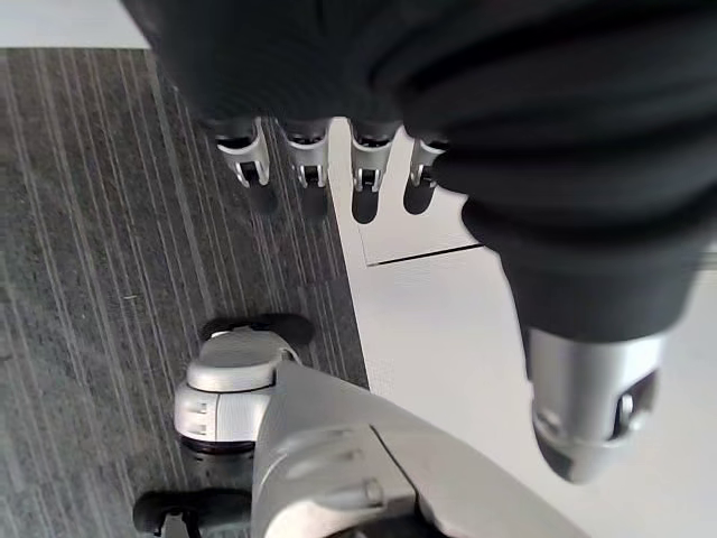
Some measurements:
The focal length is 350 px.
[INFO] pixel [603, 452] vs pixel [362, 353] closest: pixel [603, 452]
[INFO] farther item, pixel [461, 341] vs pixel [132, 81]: pixel [132, 81]
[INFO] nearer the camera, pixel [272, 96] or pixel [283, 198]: pixel [272, 96]
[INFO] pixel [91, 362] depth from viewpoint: 537 mm
